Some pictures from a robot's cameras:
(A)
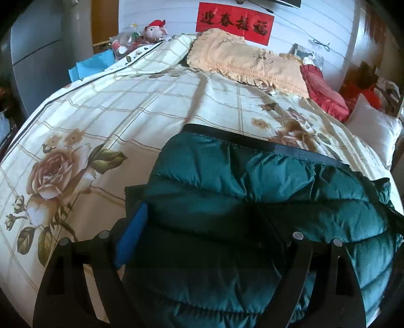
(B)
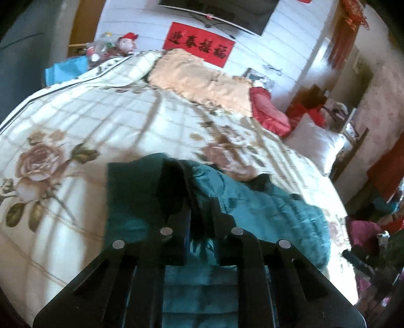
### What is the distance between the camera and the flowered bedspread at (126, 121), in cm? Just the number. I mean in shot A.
27.3

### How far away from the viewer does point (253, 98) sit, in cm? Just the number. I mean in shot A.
39.1

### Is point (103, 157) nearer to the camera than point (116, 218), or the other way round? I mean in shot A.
point (116, 218)

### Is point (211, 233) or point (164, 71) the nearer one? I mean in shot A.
point (211, 233)

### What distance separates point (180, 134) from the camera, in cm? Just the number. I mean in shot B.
43.0

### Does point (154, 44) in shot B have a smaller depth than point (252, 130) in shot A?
No.

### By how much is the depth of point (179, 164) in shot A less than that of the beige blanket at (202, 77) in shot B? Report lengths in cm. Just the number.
69.6

